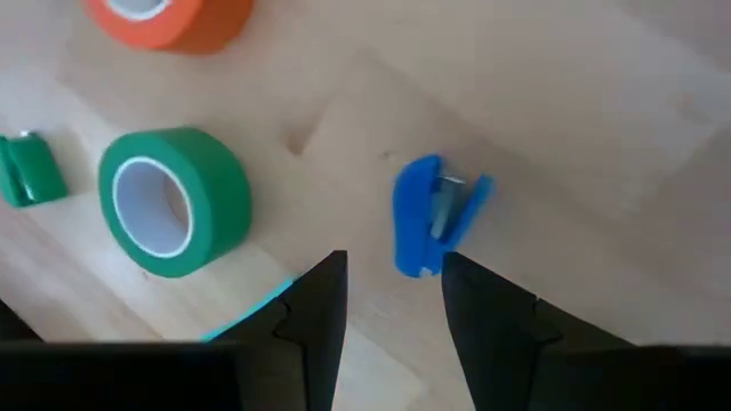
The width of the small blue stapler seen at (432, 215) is 0.026 m.
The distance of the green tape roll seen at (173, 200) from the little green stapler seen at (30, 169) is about 0.092 m.
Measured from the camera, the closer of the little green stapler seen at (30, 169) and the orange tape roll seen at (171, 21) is the orange tape roll.
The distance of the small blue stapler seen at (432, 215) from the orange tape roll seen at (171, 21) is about 0.107 m.
